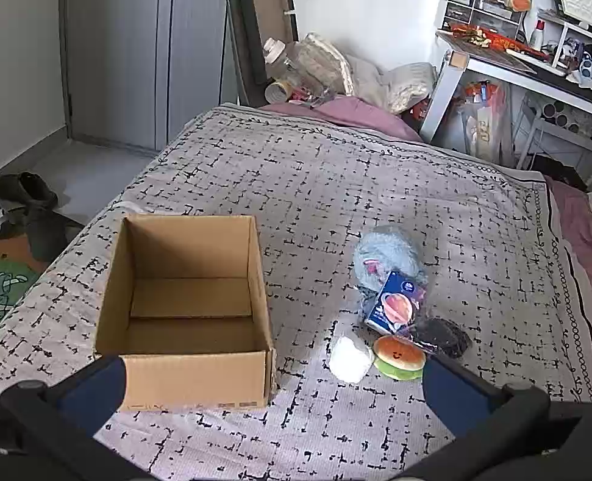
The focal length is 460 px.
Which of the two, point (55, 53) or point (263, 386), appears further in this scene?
point (55, 53)

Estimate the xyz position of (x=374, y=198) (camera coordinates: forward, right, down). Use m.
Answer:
(0.772, 0.134, -0.072)

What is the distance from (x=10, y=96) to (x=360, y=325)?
1542 mm

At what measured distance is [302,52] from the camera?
114.7 cm

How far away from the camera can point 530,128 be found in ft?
3.91

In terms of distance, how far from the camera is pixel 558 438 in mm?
77

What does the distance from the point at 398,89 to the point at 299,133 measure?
387mm

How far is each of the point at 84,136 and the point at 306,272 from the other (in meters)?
1.58

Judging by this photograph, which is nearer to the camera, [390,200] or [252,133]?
[390,200]

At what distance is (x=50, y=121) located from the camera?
5.391 feet

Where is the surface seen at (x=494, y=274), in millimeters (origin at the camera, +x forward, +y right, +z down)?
(636, 298, 49)

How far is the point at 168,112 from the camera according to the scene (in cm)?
164.5

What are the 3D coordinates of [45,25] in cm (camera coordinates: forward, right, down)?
(142.7, -96.2, -84.2)

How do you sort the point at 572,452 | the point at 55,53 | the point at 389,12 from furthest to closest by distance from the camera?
the point at 55,53, the point at 389,12, the point at 572,452

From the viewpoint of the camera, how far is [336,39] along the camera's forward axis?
1375mm

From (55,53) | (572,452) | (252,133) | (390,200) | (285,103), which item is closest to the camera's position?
(572,452)

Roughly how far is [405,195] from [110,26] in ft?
4.46

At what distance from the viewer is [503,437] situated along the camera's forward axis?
7.2 cm

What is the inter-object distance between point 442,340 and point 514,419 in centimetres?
43.0

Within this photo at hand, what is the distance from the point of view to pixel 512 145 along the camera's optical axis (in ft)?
4.11

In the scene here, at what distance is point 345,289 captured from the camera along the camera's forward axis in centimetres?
57.9

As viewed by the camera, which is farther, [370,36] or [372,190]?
[370,36]

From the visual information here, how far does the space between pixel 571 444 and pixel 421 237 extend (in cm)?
63.9
